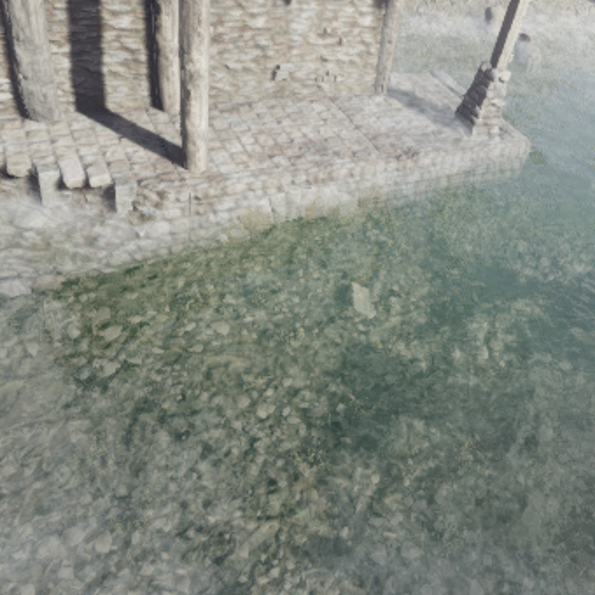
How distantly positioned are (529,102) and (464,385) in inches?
391

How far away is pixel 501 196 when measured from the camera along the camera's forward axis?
39.2ft

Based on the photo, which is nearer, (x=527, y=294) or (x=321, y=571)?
(x=321, y=571)

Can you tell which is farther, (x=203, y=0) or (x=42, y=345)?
(x=42, y=345)

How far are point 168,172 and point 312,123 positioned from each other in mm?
3357

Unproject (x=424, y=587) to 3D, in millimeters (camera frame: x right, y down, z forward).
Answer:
(1523, 3286, 6812)

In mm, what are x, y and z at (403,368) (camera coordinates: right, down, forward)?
(1701, 1076, 8830)

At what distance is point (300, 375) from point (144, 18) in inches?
264

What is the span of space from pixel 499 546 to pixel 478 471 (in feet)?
3.17

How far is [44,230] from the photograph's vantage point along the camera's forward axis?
9.83 metres

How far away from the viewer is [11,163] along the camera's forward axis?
931 cm

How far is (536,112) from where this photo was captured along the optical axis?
1439 centimetres

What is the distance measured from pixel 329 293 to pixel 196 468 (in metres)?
3.48

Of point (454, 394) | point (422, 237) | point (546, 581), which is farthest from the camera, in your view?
point (422, 237)

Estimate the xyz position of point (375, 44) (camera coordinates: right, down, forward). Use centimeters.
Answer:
(176, -576, 1200)

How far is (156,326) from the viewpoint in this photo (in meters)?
9.13

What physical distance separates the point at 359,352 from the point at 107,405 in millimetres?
3553

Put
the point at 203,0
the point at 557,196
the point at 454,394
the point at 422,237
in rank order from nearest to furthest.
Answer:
the point at 203,0 < the point at 454,394 < the point at 422,237 < the point at 557,196

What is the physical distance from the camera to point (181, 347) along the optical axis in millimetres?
8909

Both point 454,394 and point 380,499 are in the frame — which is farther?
point 454,394

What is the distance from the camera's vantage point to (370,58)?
12.2 meters

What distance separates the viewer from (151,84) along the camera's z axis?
35.4 feet

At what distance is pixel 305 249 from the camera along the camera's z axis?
1042 centimetres
